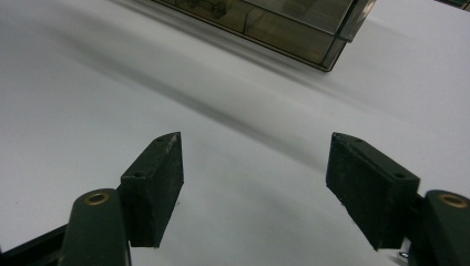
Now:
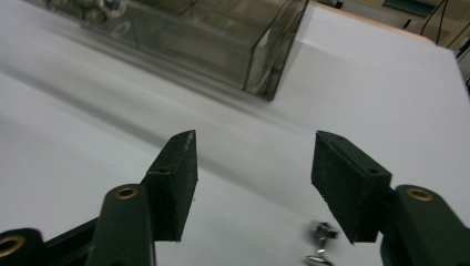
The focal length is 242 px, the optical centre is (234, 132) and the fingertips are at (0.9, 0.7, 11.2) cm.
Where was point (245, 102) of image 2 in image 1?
[298, 72]
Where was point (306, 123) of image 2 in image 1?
[367, 98]
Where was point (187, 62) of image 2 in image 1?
[232, 25]
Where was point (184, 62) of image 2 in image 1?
[228, 25]
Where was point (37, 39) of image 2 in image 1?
out of view
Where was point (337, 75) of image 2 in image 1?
[397, 50]
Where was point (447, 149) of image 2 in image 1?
out of view
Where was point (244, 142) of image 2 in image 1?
[302, 115]
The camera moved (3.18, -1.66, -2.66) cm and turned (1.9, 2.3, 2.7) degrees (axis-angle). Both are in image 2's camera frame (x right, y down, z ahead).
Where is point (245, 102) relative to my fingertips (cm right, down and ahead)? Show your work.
In image 1: (298, 72)
Lens distortion: small
Corrected for the turn = (298, 72) rotated by (-1.9, -2.3, -2.7) degrees = (285, 78)
Parallax in x = 285 − 245 = 40 px
Pixels from centre = 285 − 234 = 51 px
Depth = (focal length × move right − pixels from centre × move ahead) ÷ parallax = (242 × 3.18 − 51 × (-2.66)) ÷ 40 = (769.56 − (-135.66)) ÷ 40 = 905.22 ÷ 40 = 22.6 cm
Right of the camera = (x − centre x) × depth ÷ focal length = (245 − 234) × 22.6 ÷ 242 = 1.0 cm
Down from the camera = (y − centre y) × depth ÷ focal length = (102 − 132) × 22.6 ÷ 242 = -2.8 cm
Offset = (right, down, depth) − fingertips = (1.0, -2.8, 22.6) − (0.9, 0.7, 11.2) = (0.1, -3.5, 11.4) cm
Between the fingers? no
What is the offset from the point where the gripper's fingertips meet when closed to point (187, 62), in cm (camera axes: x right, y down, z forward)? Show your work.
In image 1: (232, 25)
Lens distortion: small
Corrected for the turn = (232, 25) rotated by (-1.9, -2.3, -2.7) degrees = (218, 35)
Parallax in x = 218 − 187 = 31 px
Pixels from centre = 218 − 234 = -16 px
Depth = (focal length × move right − pixels from centre × move ahead) ÷ parallax = (242 × 3.18 − (-16) × (-2.66)) ÷ 31 = (769.56 − 42.56) ÷ 31 = 727 ÷ 31 = 23.5 cm
Right of the camera = (x − centre x) × depth ÷ focal length = (187 − 234) × 23.5 ÷ 242 = -4.6 cm
Down from the camera = (y − centre y) × depth ÷ focal length = (62 − 132) × 23.5 ÷ 242 = -6.8 cm
Offset = (right, down, depth) − fingertips = (-4.6, -6.8, 23.5) − (0.9, 0.7, 11.2) = (-5.5, -7.5, 12.3) cm
Between the fingers? no
